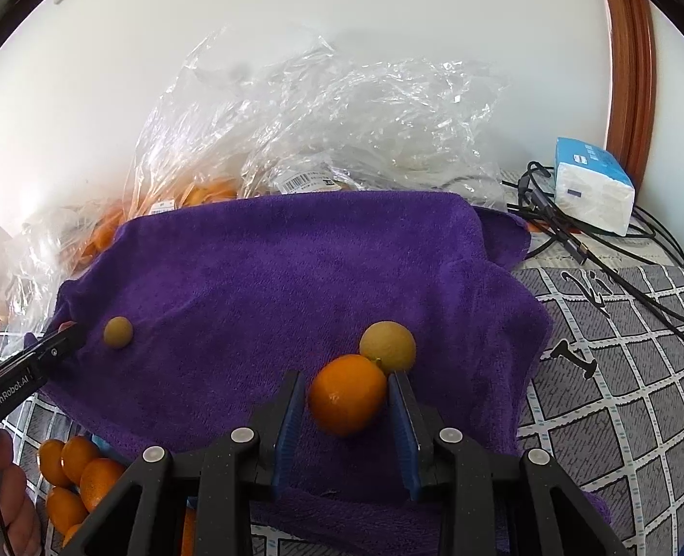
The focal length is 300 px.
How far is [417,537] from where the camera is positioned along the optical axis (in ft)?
0.20

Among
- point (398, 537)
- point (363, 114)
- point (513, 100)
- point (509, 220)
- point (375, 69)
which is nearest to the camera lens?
point (398, 537)

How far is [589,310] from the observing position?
0.15m

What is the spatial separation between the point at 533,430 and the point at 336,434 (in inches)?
3.65

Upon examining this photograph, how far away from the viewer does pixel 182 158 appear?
12.03 inches

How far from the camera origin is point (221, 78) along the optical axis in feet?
0.78

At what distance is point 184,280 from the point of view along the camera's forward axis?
22.3cm

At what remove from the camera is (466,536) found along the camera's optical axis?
3.5cm

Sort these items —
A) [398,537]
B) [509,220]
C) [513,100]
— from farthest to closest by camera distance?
1. [513,100]
2. [509,220]
3. [398,537]

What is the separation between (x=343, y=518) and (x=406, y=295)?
13.0 cm

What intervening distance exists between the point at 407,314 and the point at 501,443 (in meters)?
0.10

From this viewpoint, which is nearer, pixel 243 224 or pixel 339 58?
pixel 243 224

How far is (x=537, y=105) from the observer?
28.5cm

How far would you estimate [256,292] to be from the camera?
19.9cm

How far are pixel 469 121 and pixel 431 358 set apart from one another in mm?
236

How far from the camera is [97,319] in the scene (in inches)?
8.07

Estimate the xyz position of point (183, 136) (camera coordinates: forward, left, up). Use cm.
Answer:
(29.5, 18.9, 17.4)

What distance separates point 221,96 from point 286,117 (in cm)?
8.1

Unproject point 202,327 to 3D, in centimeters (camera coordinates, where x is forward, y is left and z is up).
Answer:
(18.0, 9.2, -3.2)

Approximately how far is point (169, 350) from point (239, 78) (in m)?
0.31

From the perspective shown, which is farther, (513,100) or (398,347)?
(513,100)

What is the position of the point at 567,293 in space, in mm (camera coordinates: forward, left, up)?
(159, -151, -7)
